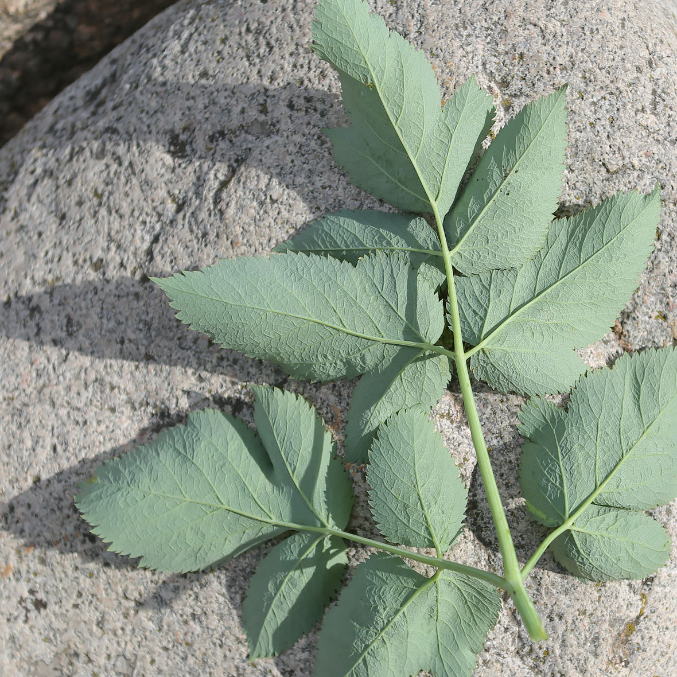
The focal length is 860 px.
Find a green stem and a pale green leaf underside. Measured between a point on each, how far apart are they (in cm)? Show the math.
Green stem: pixel (485, 460), depth ≈ 30.0 cm
Pale green leaf underside: pixel (311, 310), depth ≈ 29.4 cm
Offset in the image plane ≈ 8.0 cm
Depth offset = 30.0 − 29.4 = 0.6 cm
Total distance = √(offset in the image plane² + depth offset²) = √(8.0² + 0.6²) = 8.0 cm
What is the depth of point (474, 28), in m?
0.33
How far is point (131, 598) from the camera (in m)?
0.33
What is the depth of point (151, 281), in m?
0.34
